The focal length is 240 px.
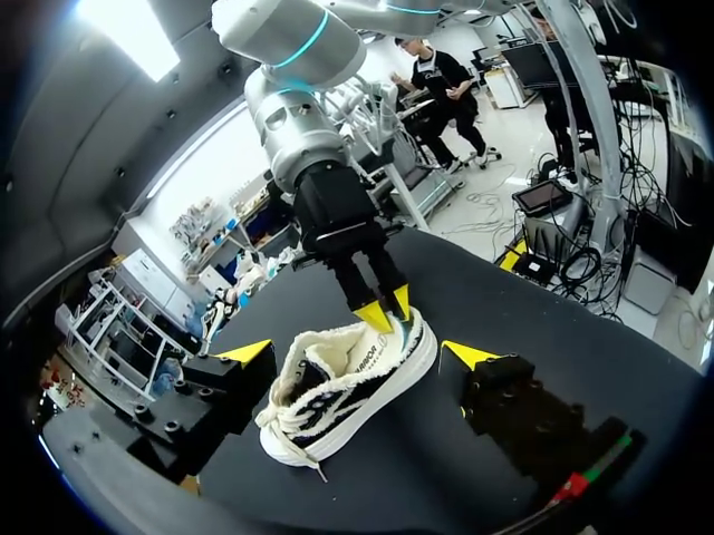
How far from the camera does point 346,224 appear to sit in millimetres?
232

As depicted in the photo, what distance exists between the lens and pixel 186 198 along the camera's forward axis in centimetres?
351.0

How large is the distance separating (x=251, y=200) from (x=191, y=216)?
130.1 cm

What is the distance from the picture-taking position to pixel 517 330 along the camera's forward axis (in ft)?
0.650

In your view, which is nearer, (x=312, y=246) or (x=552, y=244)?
(x=312, y=246)

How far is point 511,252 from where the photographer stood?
1016 mm

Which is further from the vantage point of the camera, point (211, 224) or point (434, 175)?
point (211, 224)

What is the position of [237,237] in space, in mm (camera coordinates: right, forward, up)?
(-2302, 4013, 449)

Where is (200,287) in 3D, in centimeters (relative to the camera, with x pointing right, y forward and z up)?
(-278.7, 344.4, -44.3)

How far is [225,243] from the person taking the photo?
3963mm

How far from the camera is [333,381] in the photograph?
0.598 feet

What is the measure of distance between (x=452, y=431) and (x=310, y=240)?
0.232 metres

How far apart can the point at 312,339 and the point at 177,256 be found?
4.835 metres

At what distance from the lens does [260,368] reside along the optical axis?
0.090 m

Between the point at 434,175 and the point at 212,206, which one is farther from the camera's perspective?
the point at 212,206

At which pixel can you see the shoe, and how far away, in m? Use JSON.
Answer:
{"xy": [347, 378], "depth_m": 0.186}

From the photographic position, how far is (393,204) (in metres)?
2.038

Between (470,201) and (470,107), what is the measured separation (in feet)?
2.814
